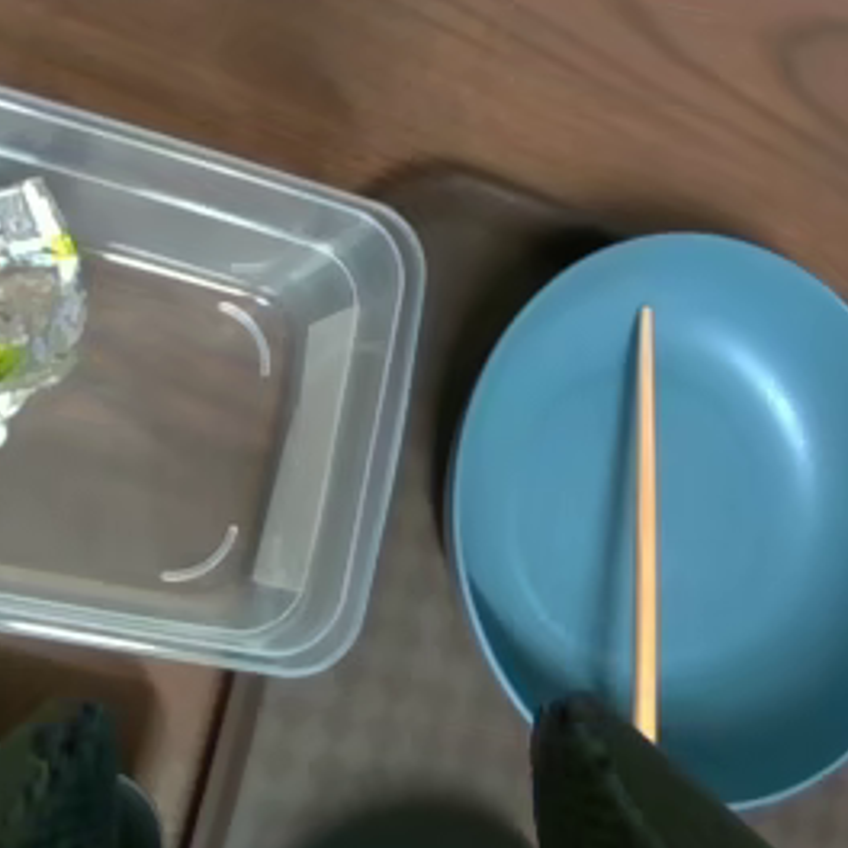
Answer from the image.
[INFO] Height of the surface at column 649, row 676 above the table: 2cm.
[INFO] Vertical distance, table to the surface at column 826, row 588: 2cm.
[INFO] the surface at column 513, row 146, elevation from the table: 0cm.
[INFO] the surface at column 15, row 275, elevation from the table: 7cm.
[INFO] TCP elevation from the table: 27cm.
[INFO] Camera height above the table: 36cm.
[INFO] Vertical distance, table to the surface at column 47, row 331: 9cm.
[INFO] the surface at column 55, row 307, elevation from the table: 8cm.
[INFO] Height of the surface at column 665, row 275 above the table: 3cm.
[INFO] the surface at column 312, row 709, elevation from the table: 0cm.
